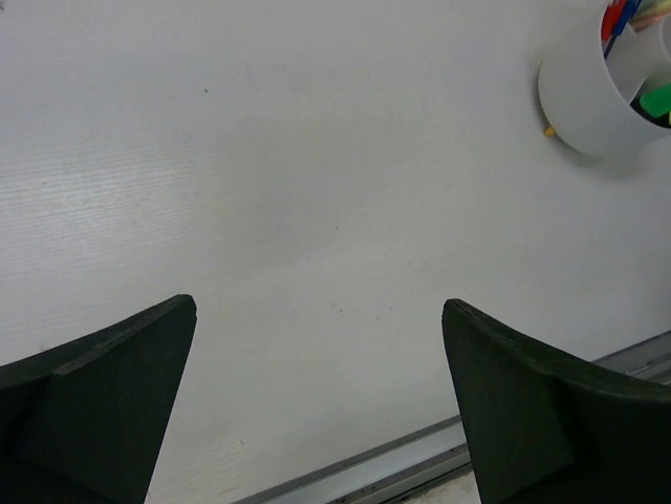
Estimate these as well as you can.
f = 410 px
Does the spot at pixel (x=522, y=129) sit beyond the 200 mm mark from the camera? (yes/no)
yes
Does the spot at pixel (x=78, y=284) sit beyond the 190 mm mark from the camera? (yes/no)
yes
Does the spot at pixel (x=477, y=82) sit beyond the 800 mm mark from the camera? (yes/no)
no
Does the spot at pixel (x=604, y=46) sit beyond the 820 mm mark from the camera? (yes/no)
no
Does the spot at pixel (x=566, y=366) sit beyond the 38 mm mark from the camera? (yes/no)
yes
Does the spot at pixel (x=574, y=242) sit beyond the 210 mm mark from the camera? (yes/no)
yes
